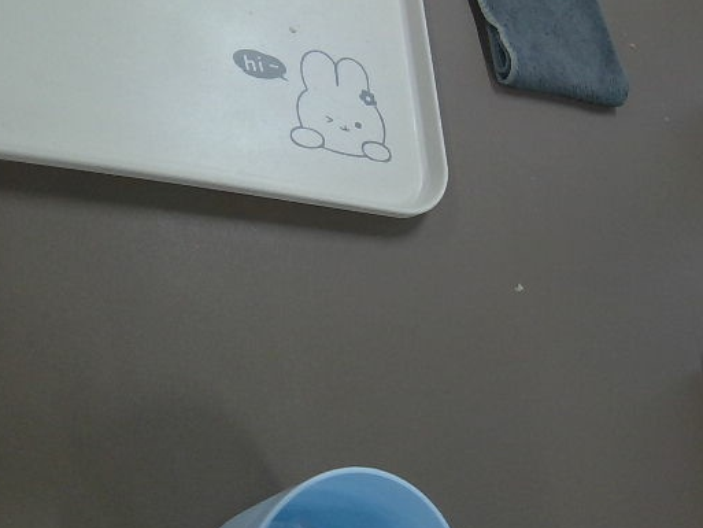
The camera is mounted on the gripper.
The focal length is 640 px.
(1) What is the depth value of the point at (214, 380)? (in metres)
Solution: 0.26
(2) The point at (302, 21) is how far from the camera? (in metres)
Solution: 0.35
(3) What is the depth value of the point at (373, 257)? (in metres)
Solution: 0.32
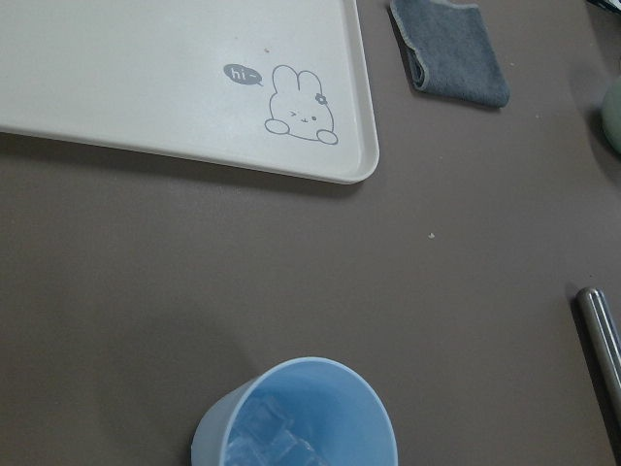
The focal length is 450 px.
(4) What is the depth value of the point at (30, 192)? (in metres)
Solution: 0.23
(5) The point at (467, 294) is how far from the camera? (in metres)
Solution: 0.36
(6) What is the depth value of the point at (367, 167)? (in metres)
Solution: 0.34
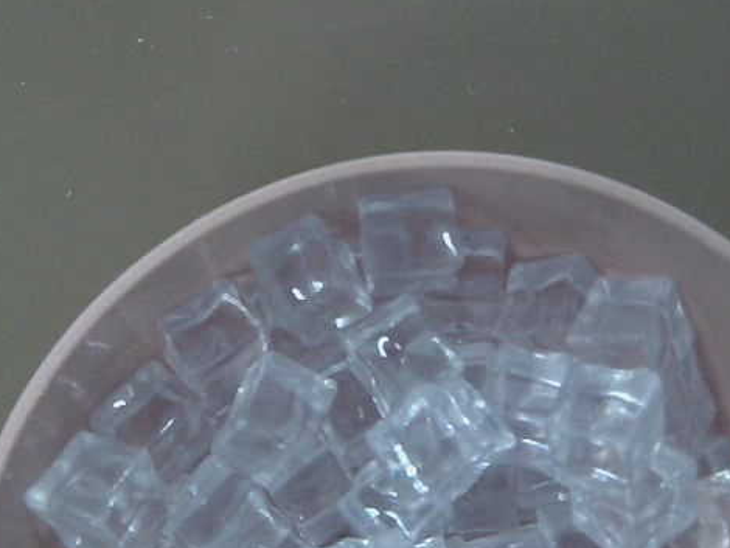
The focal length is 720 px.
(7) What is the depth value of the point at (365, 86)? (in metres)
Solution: 0.25
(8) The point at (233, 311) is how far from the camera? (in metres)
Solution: 0.18
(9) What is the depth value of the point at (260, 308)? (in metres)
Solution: 0.18
